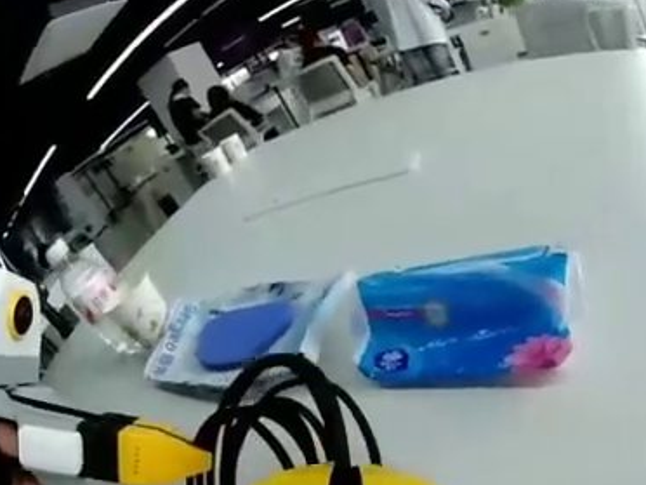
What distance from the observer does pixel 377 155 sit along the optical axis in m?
0.569

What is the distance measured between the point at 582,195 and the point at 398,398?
9.50 inches

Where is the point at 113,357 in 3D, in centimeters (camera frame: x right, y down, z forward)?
(-30.4, 15.1, 44.6)

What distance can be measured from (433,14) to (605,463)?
9.488 ft

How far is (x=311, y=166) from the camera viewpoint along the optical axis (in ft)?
2.266

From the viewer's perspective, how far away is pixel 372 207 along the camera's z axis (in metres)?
0.421

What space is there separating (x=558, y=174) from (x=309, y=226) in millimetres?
294

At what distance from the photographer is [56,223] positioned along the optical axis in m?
4.296

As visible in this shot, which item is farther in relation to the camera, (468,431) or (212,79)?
(212,79)

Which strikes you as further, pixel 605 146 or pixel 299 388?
pixel 605 146

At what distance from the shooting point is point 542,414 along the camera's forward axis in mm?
145

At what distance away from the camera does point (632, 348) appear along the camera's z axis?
0.142 m

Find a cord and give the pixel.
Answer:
(341, 440)

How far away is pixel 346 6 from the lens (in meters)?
2.898

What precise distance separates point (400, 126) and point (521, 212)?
1.372 feet

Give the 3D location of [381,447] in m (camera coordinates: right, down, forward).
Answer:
(0.031, 0.111, 0.175)

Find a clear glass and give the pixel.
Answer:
(91, 289)

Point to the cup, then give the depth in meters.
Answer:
(139,306), 0.354 meters

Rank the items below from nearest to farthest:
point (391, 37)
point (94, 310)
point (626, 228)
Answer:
1. point (626, 228)
2. point (94, 310)
3. point (391, 37)

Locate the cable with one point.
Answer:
(282, 437)

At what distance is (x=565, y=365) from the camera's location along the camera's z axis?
0.522 ft
